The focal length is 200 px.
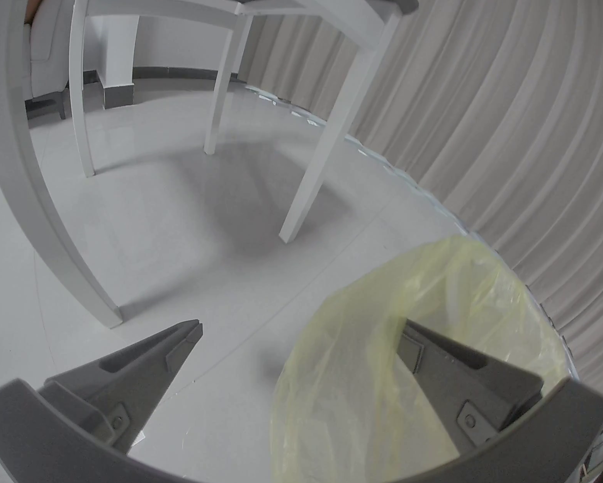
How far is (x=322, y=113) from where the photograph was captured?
126.7 centimetres

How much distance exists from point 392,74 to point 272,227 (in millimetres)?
1231

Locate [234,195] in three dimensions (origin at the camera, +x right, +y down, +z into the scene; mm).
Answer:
(-157, -107, 447)

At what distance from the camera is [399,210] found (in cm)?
74.4

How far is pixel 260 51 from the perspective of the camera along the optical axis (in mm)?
1246

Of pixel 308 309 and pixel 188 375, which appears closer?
pixel 188 375

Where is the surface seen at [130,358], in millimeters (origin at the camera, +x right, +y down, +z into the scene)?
(-58, 42, 50)

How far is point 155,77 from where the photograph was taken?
955mm

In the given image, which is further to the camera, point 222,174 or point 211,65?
point 211,65

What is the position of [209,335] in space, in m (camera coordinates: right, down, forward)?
(-0.122, 0.131, 0.246)

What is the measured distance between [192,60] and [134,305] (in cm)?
181.8

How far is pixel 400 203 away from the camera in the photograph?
0.80 meters

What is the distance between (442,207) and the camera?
3.380ft

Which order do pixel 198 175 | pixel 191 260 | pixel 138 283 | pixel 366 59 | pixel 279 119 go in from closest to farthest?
1. pixel 366 59
2. pixel 138 283
3. pixel 191 260
4. pixel 198 175
5. pixel 279 119

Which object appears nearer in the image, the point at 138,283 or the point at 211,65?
the point at 138,283

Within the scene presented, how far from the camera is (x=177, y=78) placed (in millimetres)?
1076

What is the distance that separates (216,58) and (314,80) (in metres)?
0.88

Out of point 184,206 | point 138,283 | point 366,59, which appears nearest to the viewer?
point 366,59

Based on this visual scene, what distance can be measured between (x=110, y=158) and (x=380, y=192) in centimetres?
93.4

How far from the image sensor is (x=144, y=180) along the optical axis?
36.4 centimetres

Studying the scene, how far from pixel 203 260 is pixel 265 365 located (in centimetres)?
19.0

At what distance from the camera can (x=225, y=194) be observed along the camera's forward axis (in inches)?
17.19

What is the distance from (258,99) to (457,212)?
4.983 feet
